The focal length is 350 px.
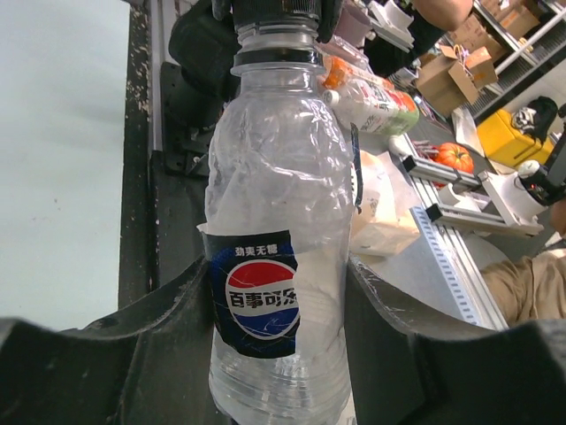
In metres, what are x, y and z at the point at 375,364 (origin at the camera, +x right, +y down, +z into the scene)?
(0.023, 0.039, 0.090)

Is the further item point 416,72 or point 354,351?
point 416,72

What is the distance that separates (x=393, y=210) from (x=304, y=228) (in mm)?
376

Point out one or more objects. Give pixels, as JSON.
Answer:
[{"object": "clear bottle", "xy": [274, 176]}]

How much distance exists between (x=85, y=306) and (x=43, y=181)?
0.13 meters

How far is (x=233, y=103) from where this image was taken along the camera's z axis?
0.369 feet

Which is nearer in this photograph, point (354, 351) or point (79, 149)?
point (354, 351)

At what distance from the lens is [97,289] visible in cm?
29.1

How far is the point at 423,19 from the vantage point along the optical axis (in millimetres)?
1298

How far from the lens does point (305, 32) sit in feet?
0.35

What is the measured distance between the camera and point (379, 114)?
65.5 cm

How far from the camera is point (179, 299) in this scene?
92mm

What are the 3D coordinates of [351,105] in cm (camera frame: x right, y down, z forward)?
(12.1, -20.1, 63.7)

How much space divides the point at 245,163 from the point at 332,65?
0.65 metres

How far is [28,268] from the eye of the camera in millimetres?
273

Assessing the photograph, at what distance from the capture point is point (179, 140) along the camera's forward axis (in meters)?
0.42

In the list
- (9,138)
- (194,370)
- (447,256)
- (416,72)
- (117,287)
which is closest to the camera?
(194,370)

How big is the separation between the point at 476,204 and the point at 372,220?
492 mm
